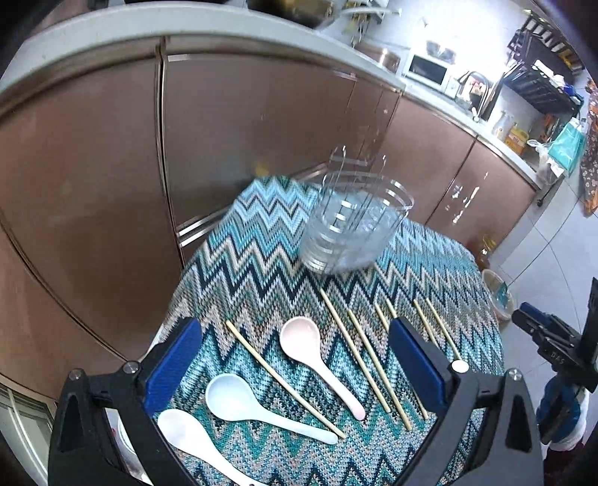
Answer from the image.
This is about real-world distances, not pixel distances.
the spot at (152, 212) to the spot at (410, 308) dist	447 mm.
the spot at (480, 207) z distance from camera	918 mm.
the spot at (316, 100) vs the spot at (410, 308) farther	The spot at (316, 100).
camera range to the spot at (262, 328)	264 mm.
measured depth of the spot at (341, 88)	503 mm.
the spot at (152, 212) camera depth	315 mm.
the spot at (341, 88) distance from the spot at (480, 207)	983 mm.
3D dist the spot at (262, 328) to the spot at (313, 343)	64 mm.
